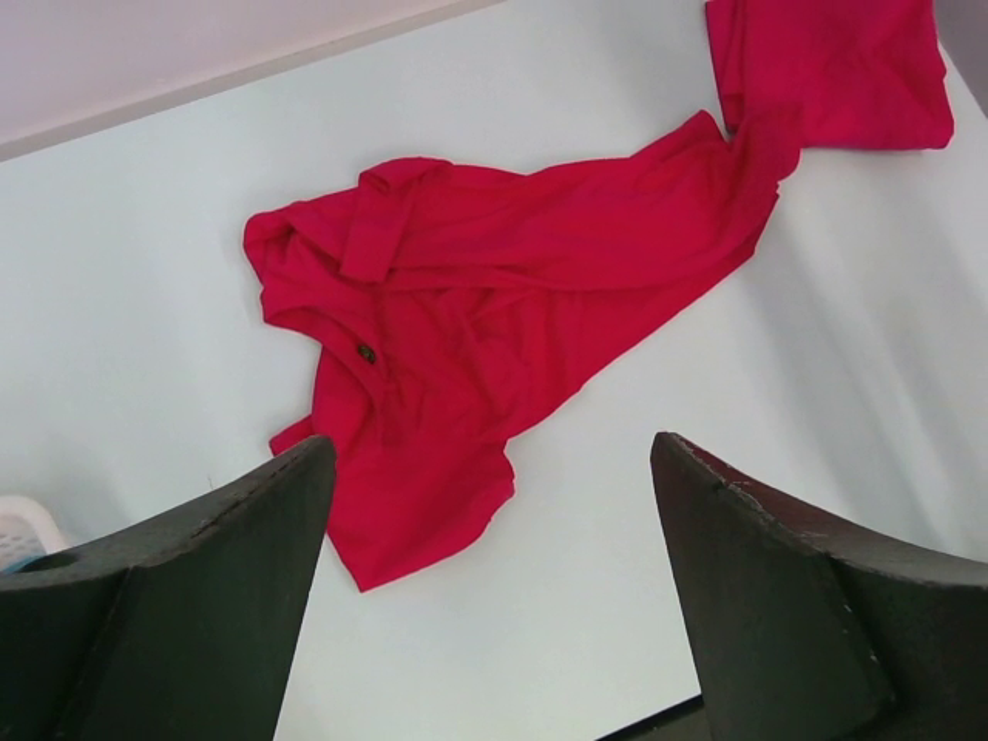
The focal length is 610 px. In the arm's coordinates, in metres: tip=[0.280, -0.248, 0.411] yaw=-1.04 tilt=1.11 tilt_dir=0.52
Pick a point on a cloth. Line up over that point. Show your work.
Cloth: at (465, 294)
Going straight down, the gripper lands at: (489, 496)
Error right in the picture: about -0.021 m
Error up in the picture: about 0.185 m
Picture right, in the arm's axes = (cos(yaw), sin(yaw)) = (cos(-1.04), sin(-1.04)) = (0.506, -0.862)
Picture up, in the arm's axes = (-sin(yaw), cos(yaw)) = (0.862, 0.506)
Move = error right * picture right + error up * picture up = -0.021 * (0.506, -0.862) + 0.185 * (0.862, 0.506) = (0.149, 0.112) m
Goal = tip + move = (0.280, -0.248) + (0.149, 0.112) = (0.429, -0.136) m
Distance to move = sqrt(0.149^2 + 0.112^2) = 0.186 m
Already lined up (within 0.02 m)? 0.186 >= 0.02, so no
